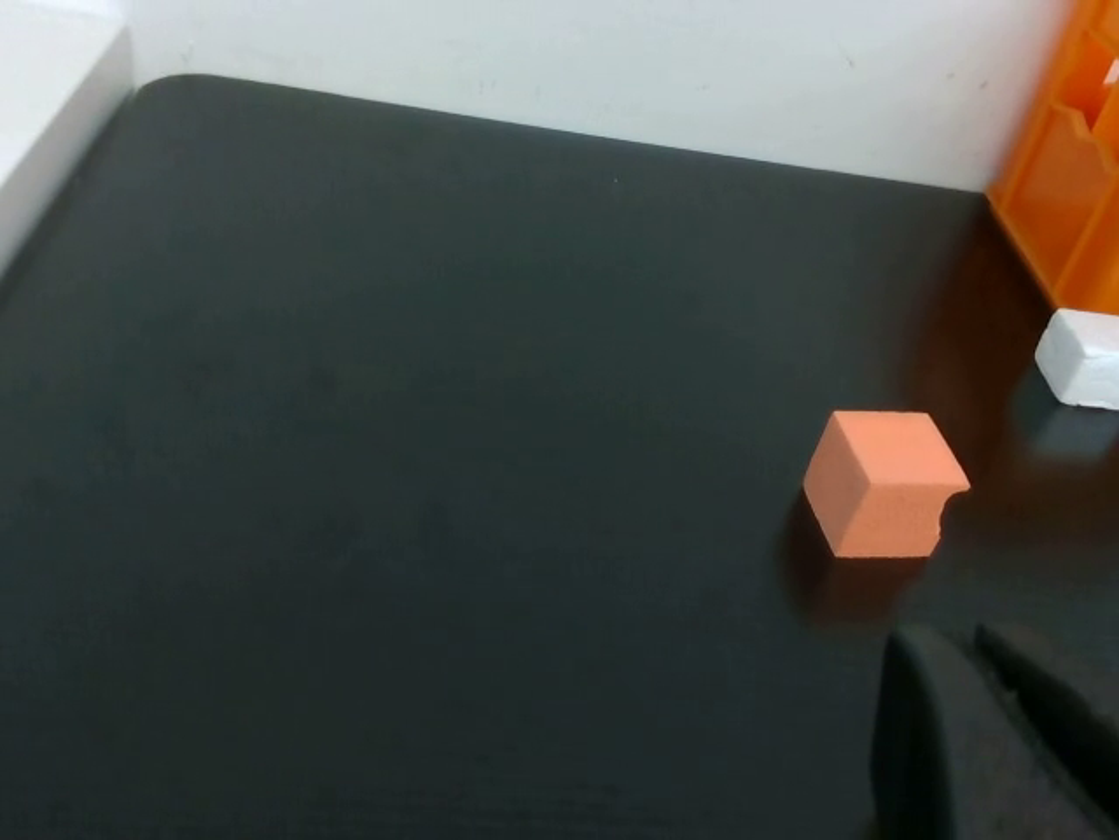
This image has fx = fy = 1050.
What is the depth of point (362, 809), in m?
0.286
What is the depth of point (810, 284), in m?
0.528
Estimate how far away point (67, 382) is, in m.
0.396
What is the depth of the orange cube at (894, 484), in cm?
38.2
